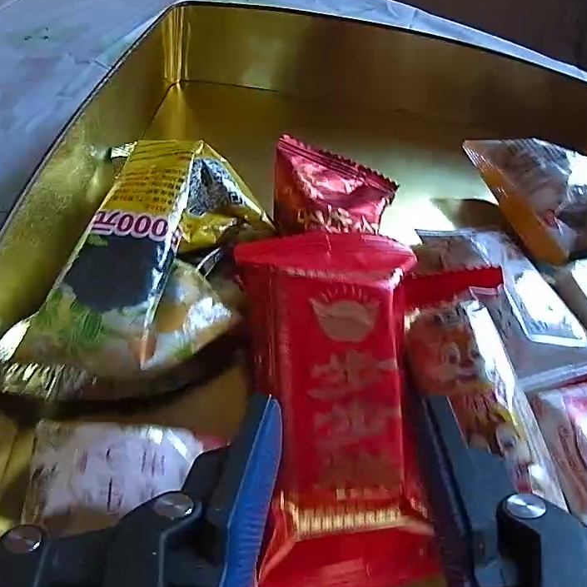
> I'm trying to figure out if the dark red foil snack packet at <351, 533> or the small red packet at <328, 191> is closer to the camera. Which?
the dark red foil snack packet
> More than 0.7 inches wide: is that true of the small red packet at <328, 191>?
yep
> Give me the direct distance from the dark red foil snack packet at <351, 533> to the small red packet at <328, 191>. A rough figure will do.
about 12 centimeters
